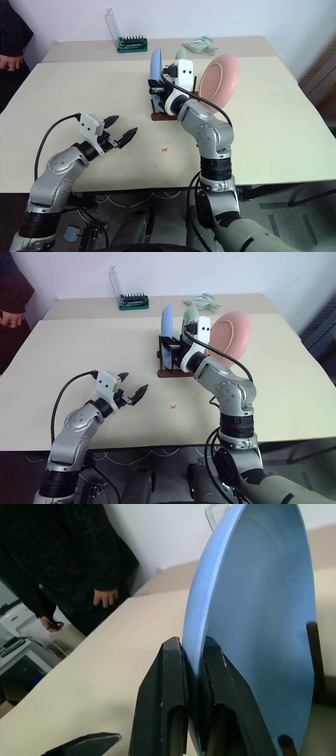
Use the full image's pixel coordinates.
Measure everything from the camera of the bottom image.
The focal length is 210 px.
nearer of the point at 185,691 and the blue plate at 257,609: The point at 185,691
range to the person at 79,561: 0.82 metres
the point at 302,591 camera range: 0.19 metres
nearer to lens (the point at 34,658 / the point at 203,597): The point at 203,597
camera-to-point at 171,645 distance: 0.08 metres
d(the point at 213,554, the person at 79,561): 0.87 metres
